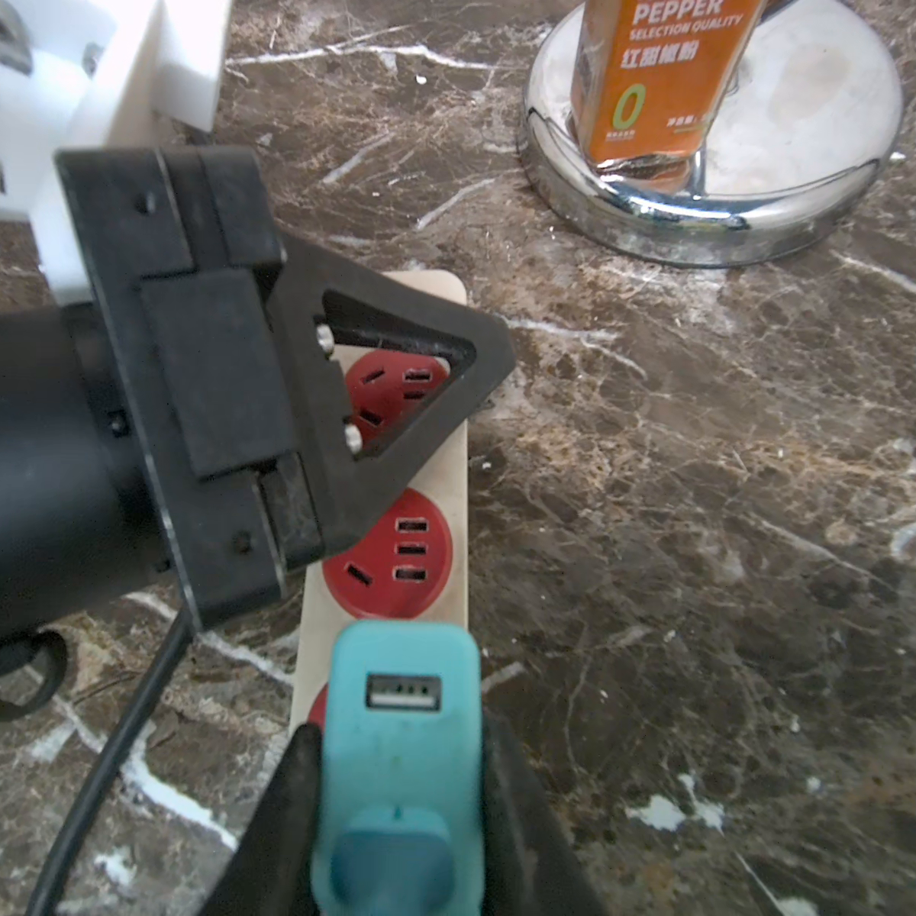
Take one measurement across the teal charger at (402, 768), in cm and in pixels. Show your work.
Physical size ≈ 2.4 cm
Opposite edges: (322, 768), (481, 768)
Size in pixels = 481 − 322 = 159 px
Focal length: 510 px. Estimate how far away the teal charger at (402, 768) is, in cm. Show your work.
Depth = focal length × physical size / size in pixels = 510 × 2.4 / 159 = 7.7 cm
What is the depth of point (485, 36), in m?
0.267
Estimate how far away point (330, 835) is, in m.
0.075
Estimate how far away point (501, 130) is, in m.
0.241
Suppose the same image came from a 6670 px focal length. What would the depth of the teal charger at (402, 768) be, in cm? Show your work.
Depth = focal length × physical size / size in pixels = 6670 × 2.4 / 159 = 100.7 cm
